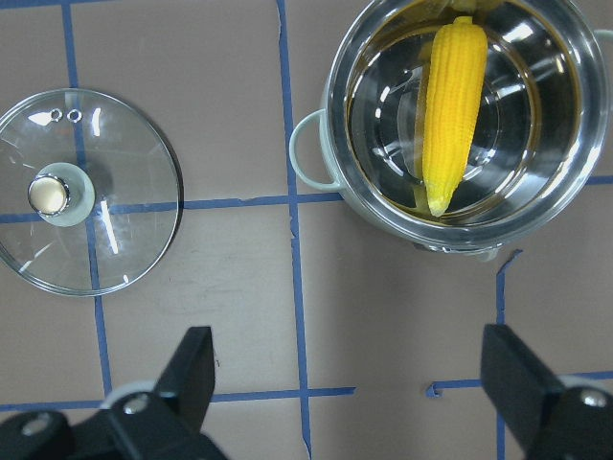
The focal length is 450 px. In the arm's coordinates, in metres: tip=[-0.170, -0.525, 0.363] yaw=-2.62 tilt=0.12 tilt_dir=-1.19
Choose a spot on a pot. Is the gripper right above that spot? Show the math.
Pot: at (546, 100)
Where the gripper would land: (326, 234)
Gap right in the image ~ 0.206 m
Gap up in the image ~ 0.132 m
Image right, in the arm's axes = (cos(yaw), sin(yaw)) = (cos(-2.62), sin(-2.62)) = (-0.867, -0.498)
Image up, in the arm's axes = (-sin(yaw), cos(yaw)) = (0.498, -0.867)
Move = gap right * image right + gap up * image up = 0.206 * (-0.867, -0.498) + 0.132 * (0.498, -0.867) = (-0.113, -0.217) m
Goal = tip + move = (-0.170, -0.525) + (-0.113, -0.217) = (-0.283, -0.742) m
Distance to move = sqrt((-0.113)**2 + (-0.217)**2) = 0.245 m
Lined up (within 0.02 m)? 0.245 >= 0.02, so no
